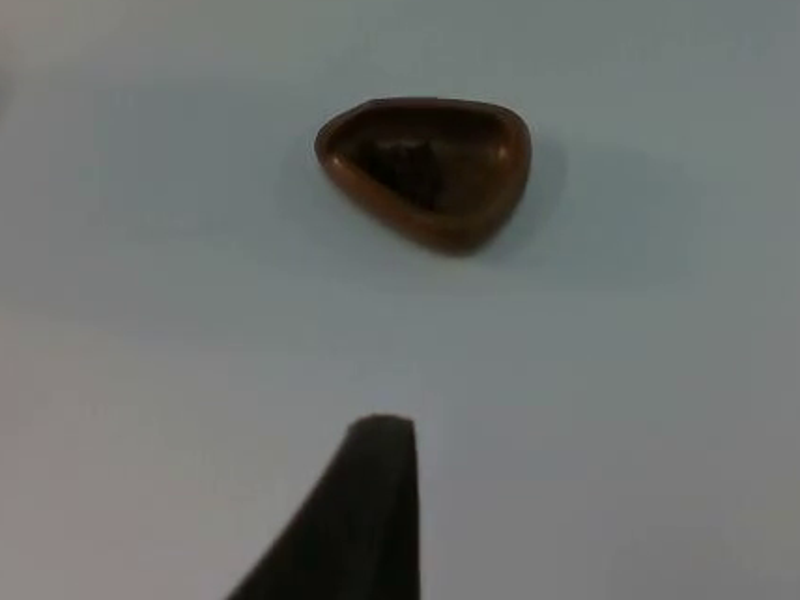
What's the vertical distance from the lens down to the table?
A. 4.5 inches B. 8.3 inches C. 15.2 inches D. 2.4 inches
C

